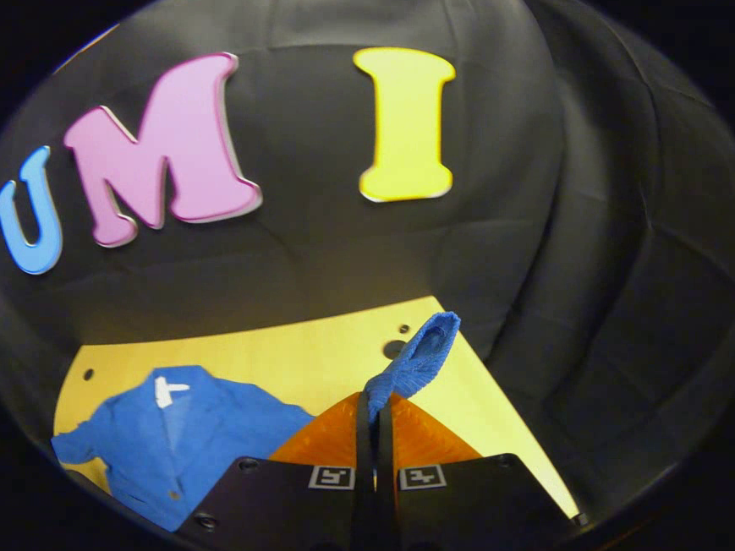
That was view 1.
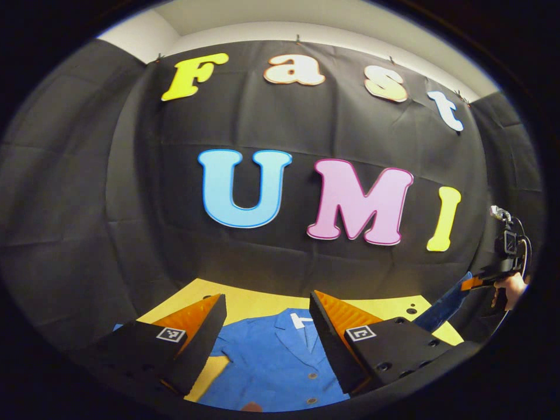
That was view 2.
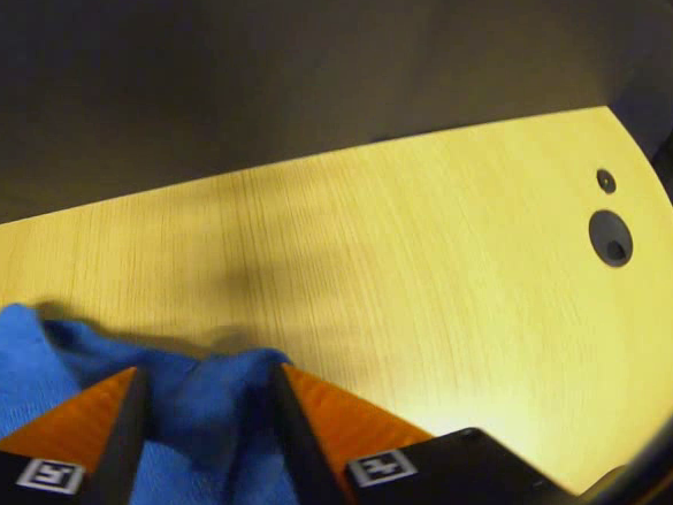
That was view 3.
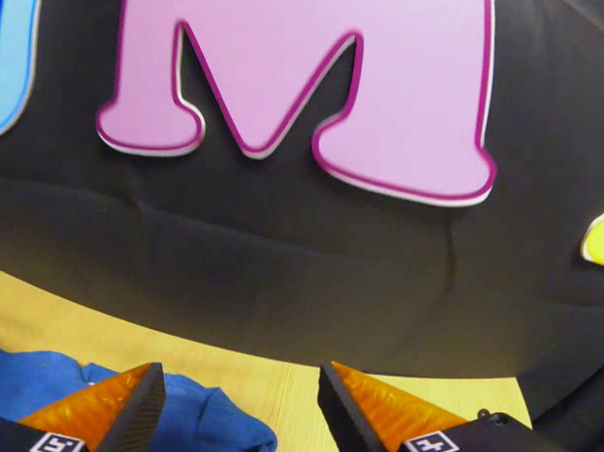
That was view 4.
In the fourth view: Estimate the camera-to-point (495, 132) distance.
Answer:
218 millimeters
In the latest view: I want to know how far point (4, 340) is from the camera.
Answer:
303 millimeters
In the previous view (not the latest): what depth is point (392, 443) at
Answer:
96 millimeters
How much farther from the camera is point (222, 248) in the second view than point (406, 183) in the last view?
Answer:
432 millimeters
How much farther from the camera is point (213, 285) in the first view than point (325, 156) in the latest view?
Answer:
225 millimeters
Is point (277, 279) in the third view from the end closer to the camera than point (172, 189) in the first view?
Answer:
no
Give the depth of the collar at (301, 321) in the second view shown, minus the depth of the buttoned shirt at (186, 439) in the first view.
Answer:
191 millimeters
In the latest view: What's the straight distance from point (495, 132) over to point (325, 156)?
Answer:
148 millimeters
